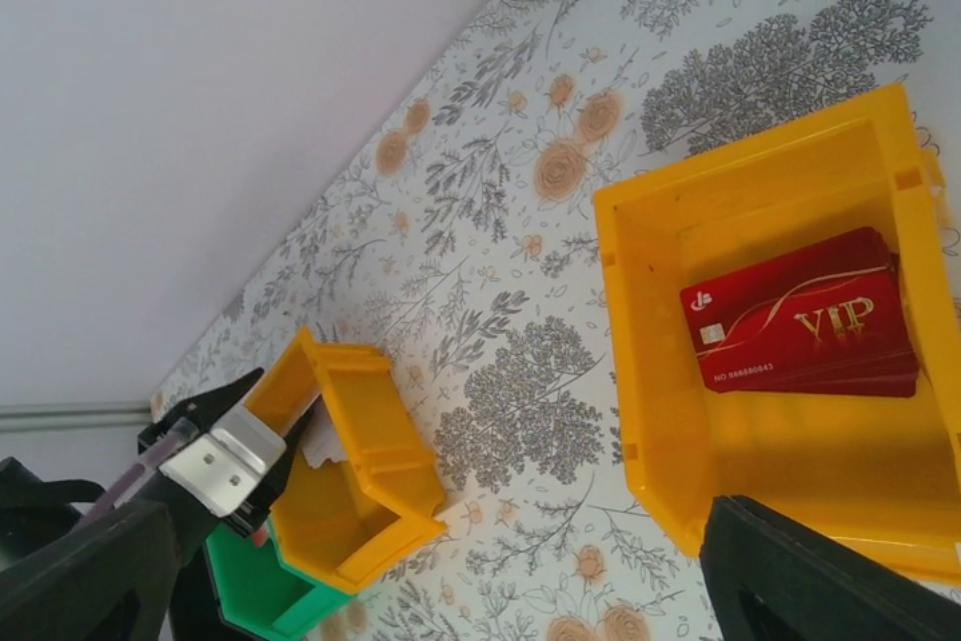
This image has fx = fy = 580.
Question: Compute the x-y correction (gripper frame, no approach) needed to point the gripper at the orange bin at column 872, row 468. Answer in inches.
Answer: right 7.5 / down 3.7

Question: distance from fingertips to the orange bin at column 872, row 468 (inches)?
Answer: 9.9

